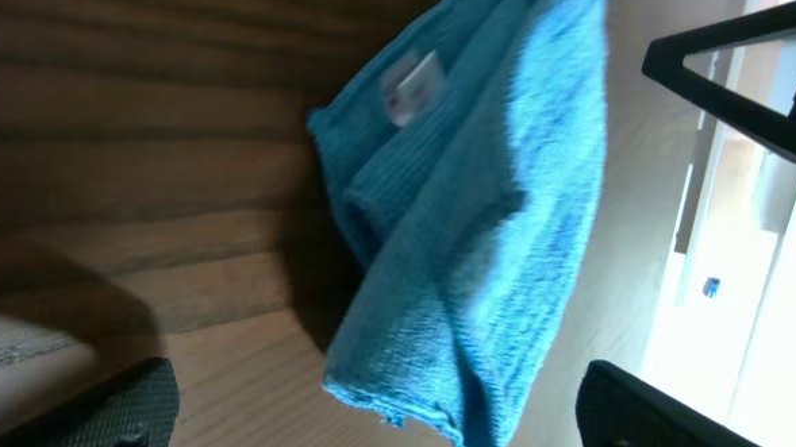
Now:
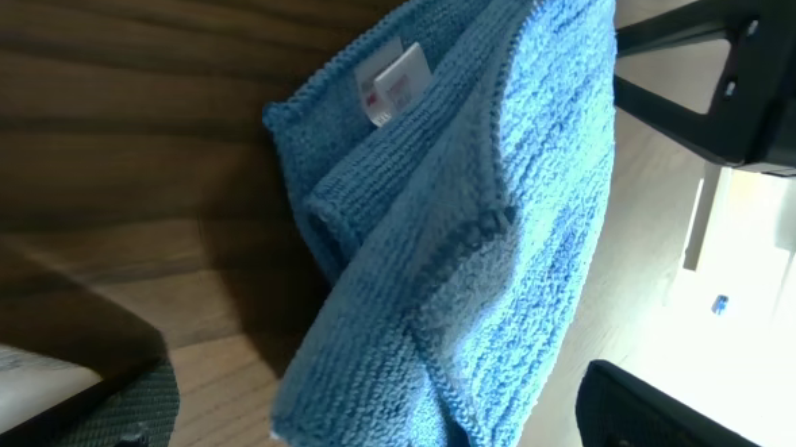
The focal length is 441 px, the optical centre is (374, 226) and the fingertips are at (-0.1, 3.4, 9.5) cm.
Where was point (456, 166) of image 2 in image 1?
[474, 159]
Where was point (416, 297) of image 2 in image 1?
[448, 266]
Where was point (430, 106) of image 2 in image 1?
[447, 107]
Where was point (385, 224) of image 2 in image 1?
[414, 210]
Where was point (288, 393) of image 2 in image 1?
[343, 349]
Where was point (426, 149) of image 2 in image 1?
[445, 145]
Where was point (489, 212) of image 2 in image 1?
[507, 196]
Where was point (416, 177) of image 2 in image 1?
[438, 169]
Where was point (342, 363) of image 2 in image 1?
[387, 323]
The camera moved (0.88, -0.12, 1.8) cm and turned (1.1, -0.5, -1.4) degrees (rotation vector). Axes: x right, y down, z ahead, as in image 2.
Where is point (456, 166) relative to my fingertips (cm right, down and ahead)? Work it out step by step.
In image 1: (474, 159)
Lens distortion: small
Corrected for the turn = (474, 159) rotated by (-1.1, 0.5, 1.4) degrees = (479, 170)
Parallax in x = 479 - 456 = 23 px
Pixels from centre = 479 - 374 = 105 px
Depth = (focal length * move right - pixels from centre * move ahead) / parallax = (441 * 0.88 - 105 * 1.8) / 23 = (388.08 - 189) / 23 = 199.08 / 23 = 8.7 cm
Right of the camera = (x - centre x) * depth / focal length = (456 - 374) * 8.7 / 441 = 1.6 cm
Down from the camera = (y - centre y) * depth / focal length = (166 - 226) * 8.7 / 441 = -1.2 cm
From the fingertips = (right, down, depth) - fingertips = (1.6, -1.2, 8.7) - (-0.1, 3.4, 9.5) = (1.7, -4.6, -0.8) cm
Would the fingertips close on that exact spot? no
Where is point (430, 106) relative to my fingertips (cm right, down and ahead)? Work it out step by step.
In image 1: (447, 107)
Lens distortion: small
Corrected for the turn = (447, 107) rotated by (-1.1, 0.5, 1.4) degrees = (453, 118)
Parallax in x = 453 - 430 = 23 px
Pixels from centre = 453 - 374 = 79 px
Depth = (focal length * move right - pixels from centre * move ahead) / parallax = (441 * 0.88 - 79 * 1.8) / 23 = (388.08 - 142.2) / 23 = 245.88 / 23 = 10.7 cm
Right of the camera = (x - centre x) * depth / focal length = (430 - 374) * 10.7 / 441 = 1.4 cm
Down from the camera = (y - centre y) * depth / focal length = (106 - 226) * 10.7 / 441 = -2.9 cm
From the fingertips = (right, down, depth) - fingertips = (1.4, -2.9, 10.7) - (-0.1, 3.4, 9.5) = (1.5, -6.3, 1.2) cm
Would the fingertips close on that exact spot? no
